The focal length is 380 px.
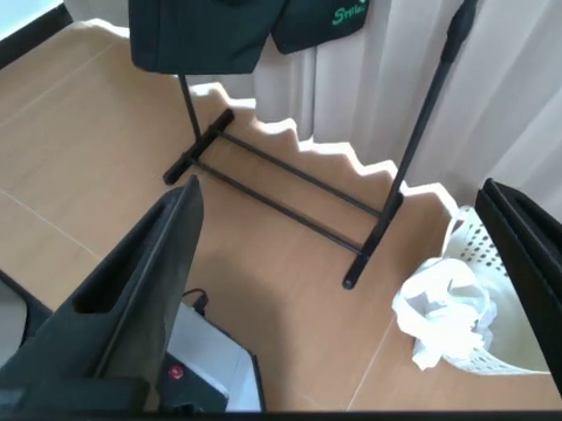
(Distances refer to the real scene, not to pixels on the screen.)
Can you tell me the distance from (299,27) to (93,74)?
4.198 feet

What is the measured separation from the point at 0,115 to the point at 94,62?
43.4 cm

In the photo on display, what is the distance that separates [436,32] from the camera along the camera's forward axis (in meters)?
0.89

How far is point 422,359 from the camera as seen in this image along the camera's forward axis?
102.1 centimetres

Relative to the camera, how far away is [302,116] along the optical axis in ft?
4.36

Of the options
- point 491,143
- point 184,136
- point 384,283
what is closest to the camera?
point 491,143

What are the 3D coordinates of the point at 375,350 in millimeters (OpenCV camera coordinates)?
(287, 423, 1116)

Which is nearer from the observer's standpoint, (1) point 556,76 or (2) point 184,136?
(1) point 556,76

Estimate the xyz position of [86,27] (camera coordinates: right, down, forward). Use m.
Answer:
(-0.931, -0.881, 1.885)

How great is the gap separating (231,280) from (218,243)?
0.14 metres

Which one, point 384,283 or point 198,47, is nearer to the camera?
point 198,47

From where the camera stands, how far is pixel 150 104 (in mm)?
1628

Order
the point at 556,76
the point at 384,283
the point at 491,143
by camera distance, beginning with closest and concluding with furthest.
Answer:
the point at 556,76 → the point at 491,143 → the point at 384,283

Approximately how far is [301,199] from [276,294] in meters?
0.36

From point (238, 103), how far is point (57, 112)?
0.73 metres

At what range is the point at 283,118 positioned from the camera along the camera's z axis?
1498 mm

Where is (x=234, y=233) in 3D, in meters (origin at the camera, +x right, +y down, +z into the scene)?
(-0.154, 0.079, 1.321)

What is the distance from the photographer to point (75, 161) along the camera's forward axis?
1.48m

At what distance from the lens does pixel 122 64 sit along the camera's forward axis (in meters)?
1.75

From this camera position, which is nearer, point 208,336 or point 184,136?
point 208,336

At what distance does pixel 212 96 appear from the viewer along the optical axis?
163.4 cm

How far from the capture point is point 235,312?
46.73 inches

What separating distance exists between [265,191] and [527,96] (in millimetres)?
870
